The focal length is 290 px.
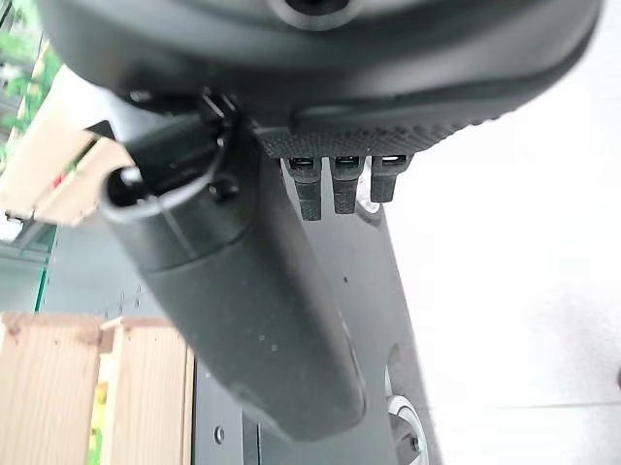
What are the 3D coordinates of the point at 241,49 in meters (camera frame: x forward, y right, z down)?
(0.043, -0.010, -0.028)

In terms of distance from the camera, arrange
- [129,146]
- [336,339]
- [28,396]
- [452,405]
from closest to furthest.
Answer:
1. [129,146]
2. [336,339]
3. [28,396]
4. [452,405]

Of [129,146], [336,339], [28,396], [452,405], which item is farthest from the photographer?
[452,405]

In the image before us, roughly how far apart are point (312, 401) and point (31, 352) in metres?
0.239

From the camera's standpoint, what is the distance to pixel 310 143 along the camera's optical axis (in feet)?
0.240

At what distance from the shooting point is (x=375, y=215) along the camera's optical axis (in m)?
0.644

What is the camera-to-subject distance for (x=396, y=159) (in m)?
0.112

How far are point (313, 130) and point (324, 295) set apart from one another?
0.150 feet

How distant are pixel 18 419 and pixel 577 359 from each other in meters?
0.622

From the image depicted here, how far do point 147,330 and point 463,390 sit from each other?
0.495 metres

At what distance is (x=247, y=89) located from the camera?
0.166 feet

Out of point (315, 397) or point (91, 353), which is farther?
point (91, 353)

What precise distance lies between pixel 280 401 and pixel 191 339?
0.035 metres

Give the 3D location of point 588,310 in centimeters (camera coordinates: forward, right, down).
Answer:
(41.8, 40.3, 10.0)

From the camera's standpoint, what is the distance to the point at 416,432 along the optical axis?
0.488 metres

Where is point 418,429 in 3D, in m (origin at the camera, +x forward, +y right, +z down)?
(0.496, 0.186, 0.320)

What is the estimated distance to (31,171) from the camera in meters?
0.385

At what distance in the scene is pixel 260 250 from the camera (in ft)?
0.209

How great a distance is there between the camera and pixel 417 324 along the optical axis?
564mm

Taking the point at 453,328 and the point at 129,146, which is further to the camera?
the point at 453,328

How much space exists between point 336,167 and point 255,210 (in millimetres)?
72

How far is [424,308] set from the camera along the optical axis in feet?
1.848
